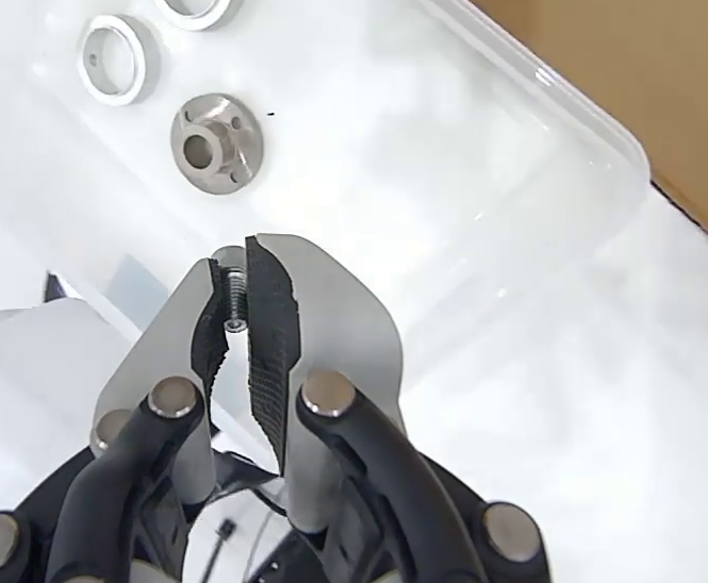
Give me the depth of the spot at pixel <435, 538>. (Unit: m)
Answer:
0.069 m
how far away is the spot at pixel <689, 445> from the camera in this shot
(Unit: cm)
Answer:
28.3 cm
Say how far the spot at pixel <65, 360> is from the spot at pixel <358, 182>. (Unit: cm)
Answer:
27.6 cm
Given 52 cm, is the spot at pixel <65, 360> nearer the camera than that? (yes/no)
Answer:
yes
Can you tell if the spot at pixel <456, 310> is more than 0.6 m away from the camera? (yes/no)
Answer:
no
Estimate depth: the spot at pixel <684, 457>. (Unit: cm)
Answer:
28.7 cm
